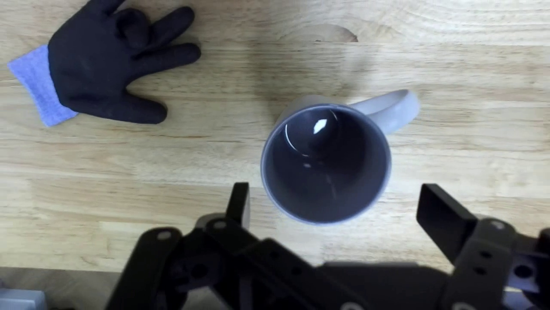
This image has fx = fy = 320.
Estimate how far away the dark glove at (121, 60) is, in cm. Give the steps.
Actual span ≈ 12.5 cm
Edges: (48, 53), (179, 66)
Span in pixels = sqrt((179 - 48)^2 + (66 - 53)^2) = 132 px
Depth = focal length * actual span / span in pixels = 320 * 12.5 / 132 = 30.3 cm
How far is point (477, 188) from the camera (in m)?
0.34
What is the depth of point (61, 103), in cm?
31.4
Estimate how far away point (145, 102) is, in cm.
31.7
